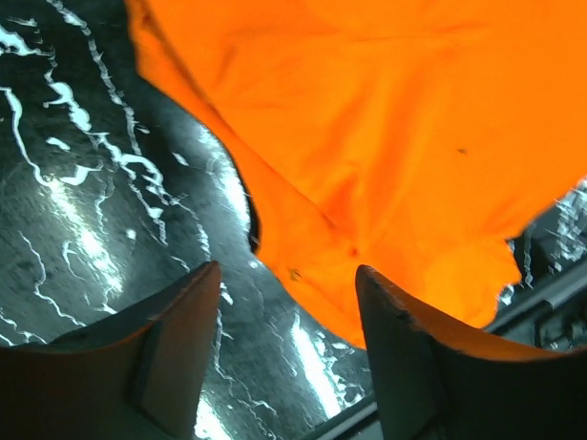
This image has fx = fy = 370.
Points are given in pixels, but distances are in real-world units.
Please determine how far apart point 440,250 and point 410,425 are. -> Roughly 29.4 centimetres in a straight line.
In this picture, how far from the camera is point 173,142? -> Maybe 23.8 centimetres.
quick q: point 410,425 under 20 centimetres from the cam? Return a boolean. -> true
